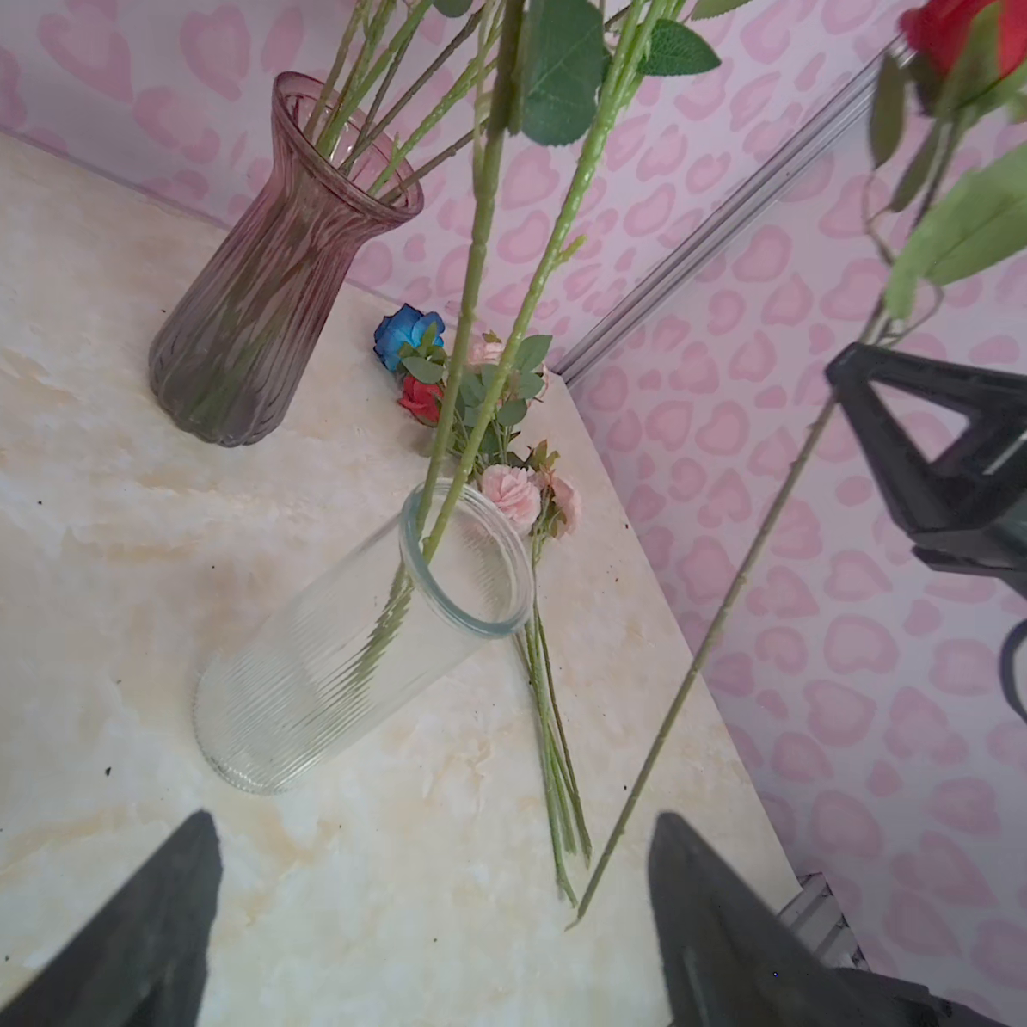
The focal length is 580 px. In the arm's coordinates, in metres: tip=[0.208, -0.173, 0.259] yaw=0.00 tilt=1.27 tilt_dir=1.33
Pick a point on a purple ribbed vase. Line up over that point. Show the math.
Purple ribbed vase: pixel (268, 286)
Going straight down, the gripper lands at: (52, 984)
Error right in the image ≈ -0.028 m, after correcting for the viewing angle (in raw pixels, the point is right of the landing spot)
Error up in the image ≈ 0.308 m
Image right, in the arm's axes = (cos(yaw), sin(yaw)) = (cos(0.00), sin(0.00)) = (1.000, 0.000)
Image up, in the arm's axes = (-sin(yaw), cos(yaw)) = (0.000, 1.000)
Move = error right × image right + error up × image up = -0.028 × (1.000, 0.000) + 0.308 × (0.000, 1.000) = (-0.028, 0.308) m
Target = tip + move = (0.208, -0.173) + (-0.028, 0.308) = (0.180, 0.135) m
Distance to move = √((-0.028)² + 0.308²) = 0.309 m
Lined up already (within 0.02 m)? 0.309 ≥ 0.02, so no
